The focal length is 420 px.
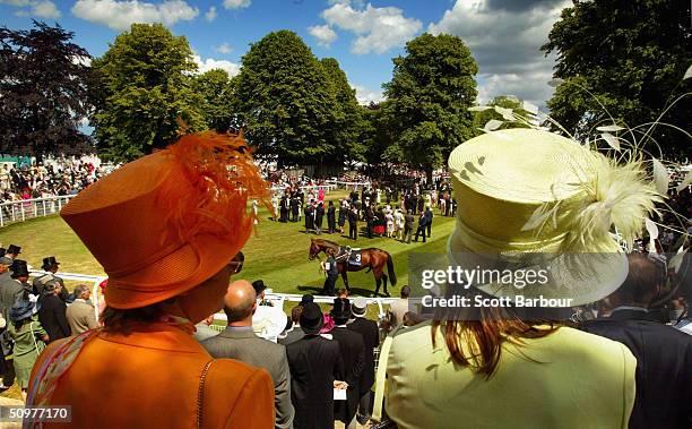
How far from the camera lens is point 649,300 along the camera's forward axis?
2.77m

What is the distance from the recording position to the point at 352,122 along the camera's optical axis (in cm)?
5453

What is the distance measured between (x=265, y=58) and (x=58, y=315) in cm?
4360

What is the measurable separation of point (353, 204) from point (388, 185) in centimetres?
1784

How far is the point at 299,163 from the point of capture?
49594 millimetres

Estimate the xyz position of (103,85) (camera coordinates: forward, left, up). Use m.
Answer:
(43.66, 25.06, 13.32)

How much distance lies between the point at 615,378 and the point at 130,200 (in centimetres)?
159

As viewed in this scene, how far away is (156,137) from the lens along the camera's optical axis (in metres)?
39.8

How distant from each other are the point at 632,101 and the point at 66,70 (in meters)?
44.3

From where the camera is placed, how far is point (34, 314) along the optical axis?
7.35 meters

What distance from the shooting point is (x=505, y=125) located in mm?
1823

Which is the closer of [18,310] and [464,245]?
[464,245]

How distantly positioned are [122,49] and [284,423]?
4326cm

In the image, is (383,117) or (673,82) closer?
(673,82)

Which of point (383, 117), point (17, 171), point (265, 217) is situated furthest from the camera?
point (383, 117)

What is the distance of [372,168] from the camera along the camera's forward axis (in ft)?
180

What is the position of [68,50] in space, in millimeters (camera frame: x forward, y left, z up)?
(39812, 26155, 15448)

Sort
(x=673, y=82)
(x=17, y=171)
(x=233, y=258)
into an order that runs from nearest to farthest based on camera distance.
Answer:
(x=233, y=258), (x=673, y=82), (x=17, y=171)

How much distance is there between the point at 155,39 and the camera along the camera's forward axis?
38.0 metres

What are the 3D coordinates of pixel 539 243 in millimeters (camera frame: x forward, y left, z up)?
(1281, -588, -89)

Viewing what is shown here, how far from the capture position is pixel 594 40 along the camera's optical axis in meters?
22.8

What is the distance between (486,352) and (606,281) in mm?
477

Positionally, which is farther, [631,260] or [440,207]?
[440,207]
